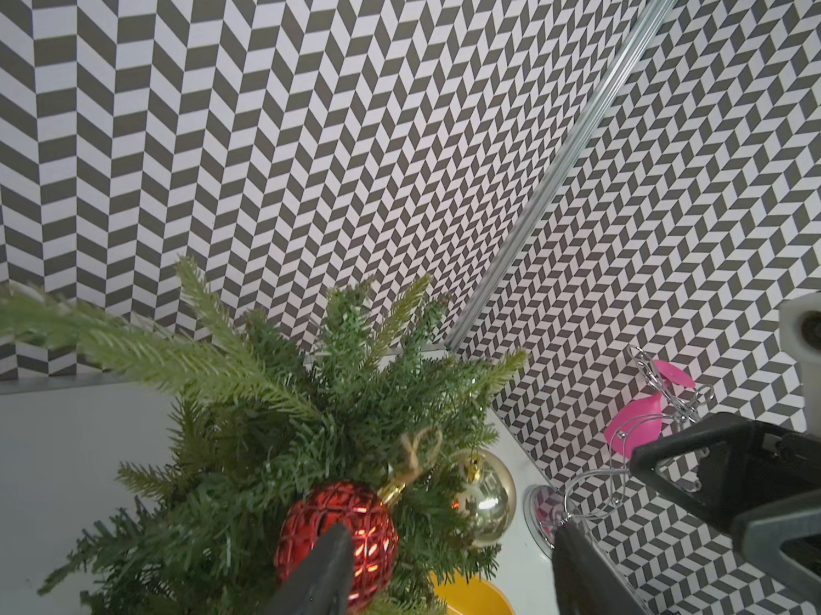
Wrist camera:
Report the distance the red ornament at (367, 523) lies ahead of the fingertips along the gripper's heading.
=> Counting only the direction the gripper points, the red ornament at (367, 523) is ahead of the jaw tips by 0.043 metres.
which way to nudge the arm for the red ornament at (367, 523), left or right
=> To bring the tool in line with the red ornament at (367, 523), nudge it left.
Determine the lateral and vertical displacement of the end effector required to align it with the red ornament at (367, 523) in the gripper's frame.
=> The in-plane displacement from the gripper axis to the red ornament at (367, 523) amounts to 0.024 metres left and 0.060 metres down.
